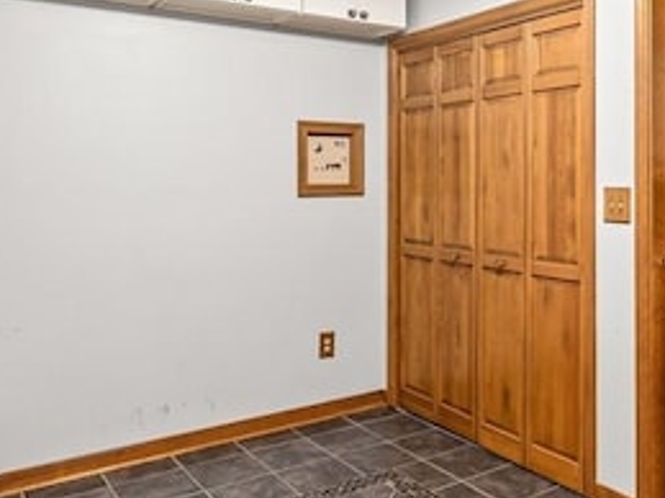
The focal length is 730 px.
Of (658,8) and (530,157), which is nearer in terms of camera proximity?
(658,8)

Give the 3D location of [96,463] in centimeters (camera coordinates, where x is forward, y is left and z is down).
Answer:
(369, 102, 95)

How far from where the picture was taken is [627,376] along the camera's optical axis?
8.93ft

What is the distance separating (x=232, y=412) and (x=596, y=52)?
253 cm

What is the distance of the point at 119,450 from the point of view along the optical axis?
12.3 feet

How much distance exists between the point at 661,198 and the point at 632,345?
0.57m

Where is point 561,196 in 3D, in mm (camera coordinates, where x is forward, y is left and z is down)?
(3008, -988, -226)

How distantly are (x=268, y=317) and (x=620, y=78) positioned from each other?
2.22 meters

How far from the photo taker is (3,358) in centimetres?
353

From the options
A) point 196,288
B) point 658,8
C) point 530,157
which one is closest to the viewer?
point 658,8

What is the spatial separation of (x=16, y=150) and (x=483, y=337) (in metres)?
2.26

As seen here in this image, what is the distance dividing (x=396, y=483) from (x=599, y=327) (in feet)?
3.71

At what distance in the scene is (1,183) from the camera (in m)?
3.46

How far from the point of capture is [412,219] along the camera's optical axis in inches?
162

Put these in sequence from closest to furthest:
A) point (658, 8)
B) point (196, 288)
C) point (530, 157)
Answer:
point (658, 8) → point (530, 157) → point (196, 288)

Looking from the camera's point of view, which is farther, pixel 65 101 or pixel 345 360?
pixel 345 360

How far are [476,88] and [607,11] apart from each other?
0.90m

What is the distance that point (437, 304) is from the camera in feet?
12.8

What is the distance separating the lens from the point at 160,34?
12.0 ft

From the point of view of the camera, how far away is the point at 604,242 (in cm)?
278

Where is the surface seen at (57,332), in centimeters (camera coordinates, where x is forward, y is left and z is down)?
(361, 117, 35)

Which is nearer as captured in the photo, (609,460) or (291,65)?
(609,460)

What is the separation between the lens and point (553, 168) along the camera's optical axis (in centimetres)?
304
